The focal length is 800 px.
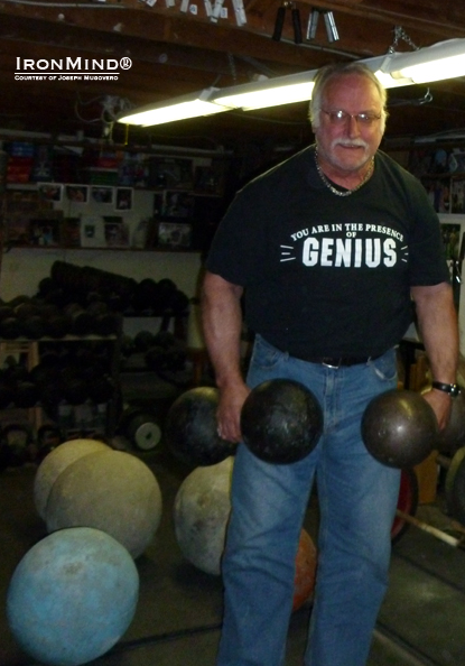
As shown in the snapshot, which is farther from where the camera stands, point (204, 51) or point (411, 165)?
point (411, 165)

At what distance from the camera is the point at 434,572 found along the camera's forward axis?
3.49 m

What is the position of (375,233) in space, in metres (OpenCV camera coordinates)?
(0.33, -0.23, 1.82)

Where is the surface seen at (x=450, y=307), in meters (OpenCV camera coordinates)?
(0.54, -0.06, 1.97)

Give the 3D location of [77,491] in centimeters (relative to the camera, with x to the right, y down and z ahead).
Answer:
(-63, 64, 327)

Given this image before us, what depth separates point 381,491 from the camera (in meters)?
1.87

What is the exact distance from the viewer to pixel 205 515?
319cm

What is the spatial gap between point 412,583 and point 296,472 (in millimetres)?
1737

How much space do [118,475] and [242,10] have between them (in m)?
1.85

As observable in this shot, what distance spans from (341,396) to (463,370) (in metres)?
2.96

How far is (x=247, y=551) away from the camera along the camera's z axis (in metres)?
1.85

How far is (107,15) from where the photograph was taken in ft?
9.56

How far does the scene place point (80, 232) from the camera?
23.8 ft

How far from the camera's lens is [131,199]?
7.44 metres

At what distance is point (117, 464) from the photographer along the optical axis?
3.36m

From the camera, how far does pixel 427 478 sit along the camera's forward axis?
14.5 feet

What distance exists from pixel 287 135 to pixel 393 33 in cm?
326

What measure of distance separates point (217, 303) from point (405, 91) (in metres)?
2.69

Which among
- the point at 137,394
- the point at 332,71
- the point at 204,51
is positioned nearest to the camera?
the point at 332,71

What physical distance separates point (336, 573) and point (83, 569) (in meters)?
0.99

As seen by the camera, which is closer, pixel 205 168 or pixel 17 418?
pixel 17 418

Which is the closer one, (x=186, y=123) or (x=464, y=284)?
(x=464, y=284)

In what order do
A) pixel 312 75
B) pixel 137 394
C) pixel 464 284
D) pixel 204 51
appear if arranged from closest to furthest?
1. pixel 312 75
2. pixel 204 51
3. pixel 464 284
4. pixel 137 394
